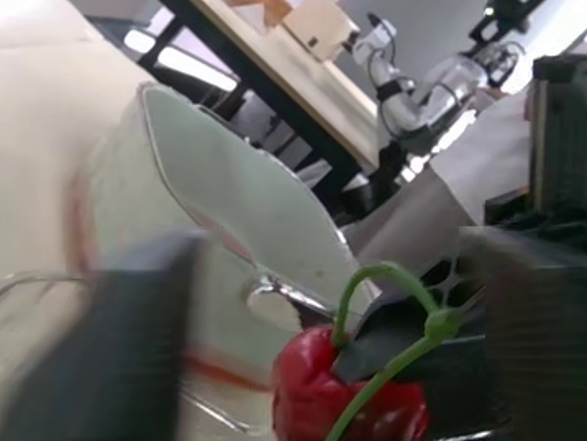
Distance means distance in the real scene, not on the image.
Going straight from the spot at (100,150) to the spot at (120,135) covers 2.3 centimeters.
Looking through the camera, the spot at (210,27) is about 123.0 centimeters away.
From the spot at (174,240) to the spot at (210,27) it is 121.1 centimeters.
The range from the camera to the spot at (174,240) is 8.9 centimeters.
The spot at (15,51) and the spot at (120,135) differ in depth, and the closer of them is the spot at (120,135).
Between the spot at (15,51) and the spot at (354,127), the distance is 104.8 centimeters.
